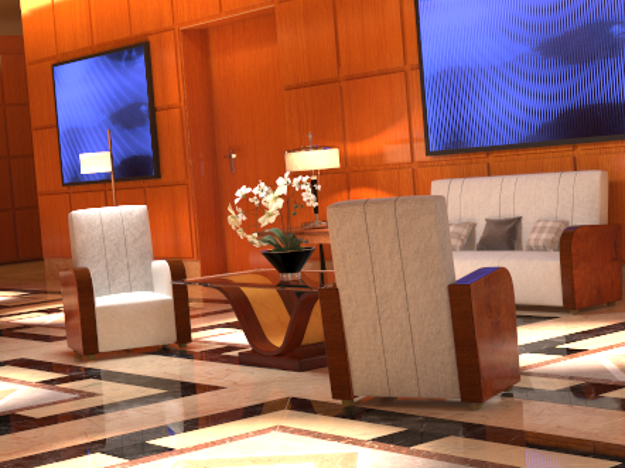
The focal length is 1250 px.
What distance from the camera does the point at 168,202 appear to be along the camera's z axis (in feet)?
43.2

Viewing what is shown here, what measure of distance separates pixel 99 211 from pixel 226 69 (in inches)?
183

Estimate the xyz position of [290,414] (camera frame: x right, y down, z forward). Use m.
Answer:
(-0.10, 0.83, 5.79)

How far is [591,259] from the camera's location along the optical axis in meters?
8.60

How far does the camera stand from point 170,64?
1290cm

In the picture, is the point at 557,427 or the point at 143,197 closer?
the point at 557,427

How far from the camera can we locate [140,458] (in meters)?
5.08

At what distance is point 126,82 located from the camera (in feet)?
44.1

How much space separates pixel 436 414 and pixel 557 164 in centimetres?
423

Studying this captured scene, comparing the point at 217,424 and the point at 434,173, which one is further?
the point at 434,173

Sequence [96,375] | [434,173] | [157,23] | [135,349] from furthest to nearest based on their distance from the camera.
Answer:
[157,23], [434,173], [135,349], [96,375]

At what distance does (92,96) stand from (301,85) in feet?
11.5

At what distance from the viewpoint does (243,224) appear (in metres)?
12.8

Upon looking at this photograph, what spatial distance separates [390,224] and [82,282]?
298 cm

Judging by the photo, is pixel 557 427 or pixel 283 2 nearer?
pixel 557 427

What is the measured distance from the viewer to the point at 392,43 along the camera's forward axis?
10525 millimetres

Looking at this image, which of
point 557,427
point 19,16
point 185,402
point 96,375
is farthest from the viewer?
point 19,16

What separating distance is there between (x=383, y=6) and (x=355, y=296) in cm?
531

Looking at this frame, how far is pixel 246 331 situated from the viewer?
24.2 feet

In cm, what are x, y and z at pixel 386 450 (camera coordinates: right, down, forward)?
(29, 85, 496)

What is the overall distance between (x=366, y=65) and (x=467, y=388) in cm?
561

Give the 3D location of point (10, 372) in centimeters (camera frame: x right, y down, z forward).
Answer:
(-189, 87, 771)

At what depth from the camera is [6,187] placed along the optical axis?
18.9 m
